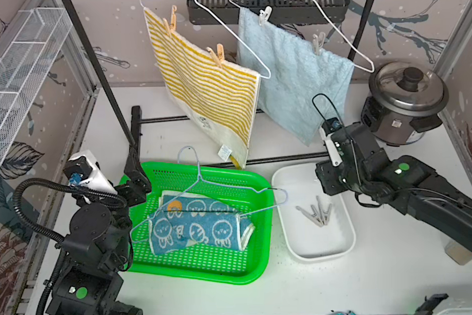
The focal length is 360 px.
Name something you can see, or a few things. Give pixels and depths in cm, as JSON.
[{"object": "teal patterned towel", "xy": [181, 220], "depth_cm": 88.0}, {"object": "yellow striped towel", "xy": [220, 96], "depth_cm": 85.7}, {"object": "beige clothespin lower yellow towel", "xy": [219, 56], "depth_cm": 75.0}, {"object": "silver rice cooker", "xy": [404, 101], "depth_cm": 94.5}, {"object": "white clothespin right blue towel", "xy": [317, 41], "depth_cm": 76.3}, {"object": "green plastic basket", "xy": [248, 185], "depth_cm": 91.3}]
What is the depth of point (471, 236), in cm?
48.4
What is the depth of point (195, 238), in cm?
85.4
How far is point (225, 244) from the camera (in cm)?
84.1
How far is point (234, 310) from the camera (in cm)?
78.8
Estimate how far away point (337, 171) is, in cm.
72.3
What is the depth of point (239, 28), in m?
0.902
